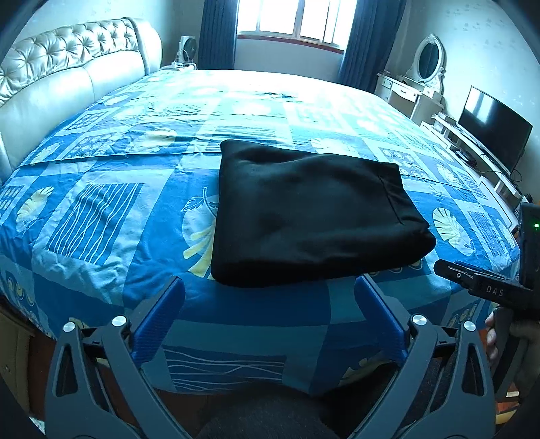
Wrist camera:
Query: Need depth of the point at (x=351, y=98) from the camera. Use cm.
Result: 101.8 centimetres
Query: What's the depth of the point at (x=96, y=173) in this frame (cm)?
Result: 31.1 centimetres
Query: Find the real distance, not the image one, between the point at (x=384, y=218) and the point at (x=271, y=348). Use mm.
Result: 215 millimetres
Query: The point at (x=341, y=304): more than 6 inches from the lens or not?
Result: yep
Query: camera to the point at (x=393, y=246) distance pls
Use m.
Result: 0.217 metres
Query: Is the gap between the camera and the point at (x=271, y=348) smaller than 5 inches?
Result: nope
